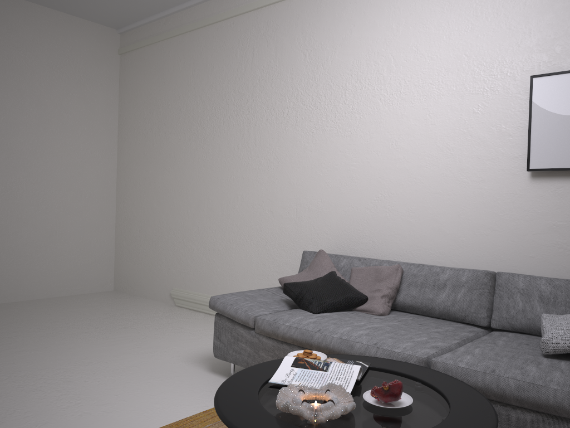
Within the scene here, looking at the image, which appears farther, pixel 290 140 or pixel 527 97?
pixel 290 140

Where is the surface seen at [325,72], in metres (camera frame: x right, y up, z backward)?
(0.17, 1.17, -4.05)

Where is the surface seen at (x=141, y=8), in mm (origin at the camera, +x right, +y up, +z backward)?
(-1776, 2244, -5367)

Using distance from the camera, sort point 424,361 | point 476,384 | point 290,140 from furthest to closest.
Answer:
1. point 290,140
2. point 424,361
3. point 476,384

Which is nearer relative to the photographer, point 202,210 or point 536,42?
point 536,42

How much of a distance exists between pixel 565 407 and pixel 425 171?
193cm

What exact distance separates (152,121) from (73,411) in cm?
374

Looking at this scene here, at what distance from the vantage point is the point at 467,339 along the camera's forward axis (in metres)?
2.64

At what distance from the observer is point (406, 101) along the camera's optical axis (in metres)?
3.57

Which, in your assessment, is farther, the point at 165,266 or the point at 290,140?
the point at 165,266

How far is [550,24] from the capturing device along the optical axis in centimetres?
297

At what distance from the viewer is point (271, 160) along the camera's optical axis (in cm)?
443

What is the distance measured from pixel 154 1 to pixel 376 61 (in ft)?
9.16

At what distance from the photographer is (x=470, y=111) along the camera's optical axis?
10.7ft

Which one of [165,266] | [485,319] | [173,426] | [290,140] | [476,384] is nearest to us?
[476,384]

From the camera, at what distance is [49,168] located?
18.0ft

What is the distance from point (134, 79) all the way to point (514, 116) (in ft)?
14.6

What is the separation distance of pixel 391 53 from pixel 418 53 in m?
0.23

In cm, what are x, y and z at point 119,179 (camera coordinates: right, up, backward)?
(-227, 43, -607)

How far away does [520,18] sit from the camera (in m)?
3.08

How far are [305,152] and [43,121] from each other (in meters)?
3.19

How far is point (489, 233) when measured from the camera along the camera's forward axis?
10.5 feet

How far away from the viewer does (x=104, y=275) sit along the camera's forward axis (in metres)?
6.03
